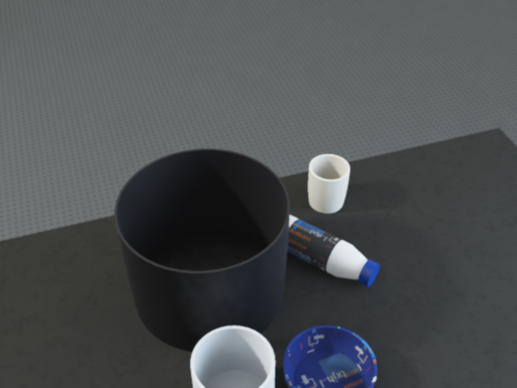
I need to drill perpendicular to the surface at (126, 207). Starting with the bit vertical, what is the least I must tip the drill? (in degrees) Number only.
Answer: 89
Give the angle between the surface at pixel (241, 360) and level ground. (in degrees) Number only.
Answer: 90
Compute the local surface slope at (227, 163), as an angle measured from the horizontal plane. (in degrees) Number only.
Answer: 89
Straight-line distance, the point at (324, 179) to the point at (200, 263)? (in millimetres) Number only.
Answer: 191
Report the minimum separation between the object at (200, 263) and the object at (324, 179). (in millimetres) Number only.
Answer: 97
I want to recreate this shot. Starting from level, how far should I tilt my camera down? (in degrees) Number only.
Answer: 44
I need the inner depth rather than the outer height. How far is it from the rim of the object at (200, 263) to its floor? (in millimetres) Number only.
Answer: 139
